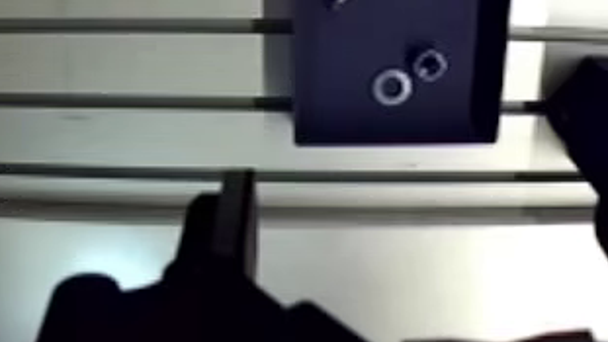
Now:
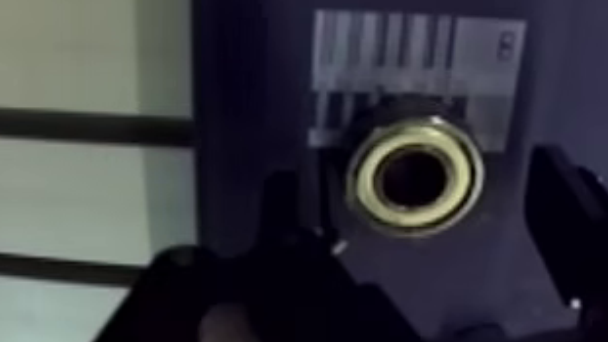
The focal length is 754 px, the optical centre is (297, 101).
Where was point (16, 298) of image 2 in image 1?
[188, 46]
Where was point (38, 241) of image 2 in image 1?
[205, 8]
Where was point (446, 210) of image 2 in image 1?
out of view
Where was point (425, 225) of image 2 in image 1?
out of view
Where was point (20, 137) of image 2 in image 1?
out of view
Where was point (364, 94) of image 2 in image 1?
out of view
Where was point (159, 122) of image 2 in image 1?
out of view
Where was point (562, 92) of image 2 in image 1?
out of view
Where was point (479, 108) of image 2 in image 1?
out of view
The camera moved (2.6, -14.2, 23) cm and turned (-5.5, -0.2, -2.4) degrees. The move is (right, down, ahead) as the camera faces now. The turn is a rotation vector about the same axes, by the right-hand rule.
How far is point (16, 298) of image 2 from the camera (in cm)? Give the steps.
Match in image 1: (188, 46)
Lens distortion: too large to triangulate
Depth by eye ≈ 22.0 cm
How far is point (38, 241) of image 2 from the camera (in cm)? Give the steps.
Match in image 1: (205, 8)
Lens distortion: too large to triangulate
Depth by eye ≈ 20.8 cm
